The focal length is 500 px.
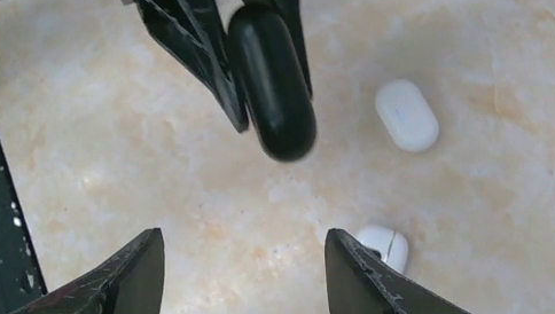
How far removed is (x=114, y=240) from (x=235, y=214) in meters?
0.125

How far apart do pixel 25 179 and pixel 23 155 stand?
0.027m

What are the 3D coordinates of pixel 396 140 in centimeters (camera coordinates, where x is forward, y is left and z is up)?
(43.0, -10.1, 1.4)

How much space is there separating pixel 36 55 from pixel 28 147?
106mm

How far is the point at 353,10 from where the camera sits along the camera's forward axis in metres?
0.482

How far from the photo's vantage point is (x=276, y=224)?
44.8 centimetres

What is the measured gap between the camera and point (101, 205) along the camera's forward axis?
0.485m

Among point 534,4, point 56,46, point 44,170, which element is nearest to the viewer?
point 534,4

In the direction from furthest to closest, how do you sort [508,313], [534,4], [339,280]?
1. [534,4]
2. [508,313]
3. [339,280]

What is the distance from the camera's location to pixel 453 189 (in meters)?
0.426

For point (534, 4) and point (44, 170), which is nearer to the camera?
point (534, 4)

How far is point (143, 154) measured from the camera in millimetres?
490

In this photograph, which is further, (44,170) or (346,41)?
(44,170)

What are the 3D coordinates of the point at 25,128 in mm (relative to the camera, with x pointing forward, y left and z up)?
(524, 272, 30)

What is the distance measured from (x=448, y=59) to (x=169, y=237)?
1.000 ft

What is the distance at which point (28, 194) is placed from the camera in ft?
1.654

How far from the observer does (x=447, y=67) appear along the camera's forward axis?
17.78 inches

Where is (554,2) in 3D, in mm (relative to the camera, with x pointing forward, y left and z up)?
(447, -244, 136)

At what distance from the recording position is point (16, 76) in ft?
1.778

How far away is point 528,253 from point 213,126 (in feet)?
0.970

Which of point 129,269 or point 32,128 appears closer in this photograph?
point 129,269

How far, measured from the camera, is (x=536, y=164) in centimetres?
41.8

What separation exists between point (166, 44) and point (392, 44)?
281mm
